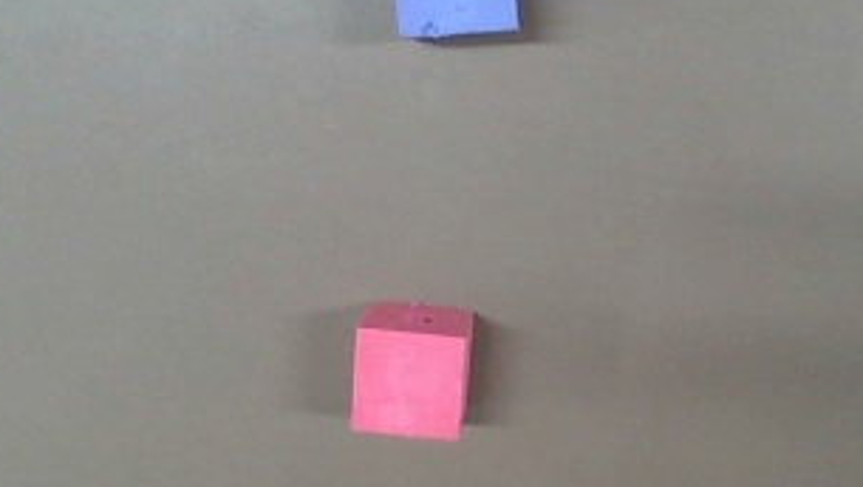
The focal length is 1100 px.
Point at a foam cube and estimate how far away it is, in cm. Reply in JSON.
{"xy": [408, 392], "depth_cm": 59.7}
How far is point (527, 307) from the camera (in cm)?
64.6
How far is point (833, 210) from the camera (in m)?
0.633
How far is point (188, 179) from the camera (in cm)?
63.9
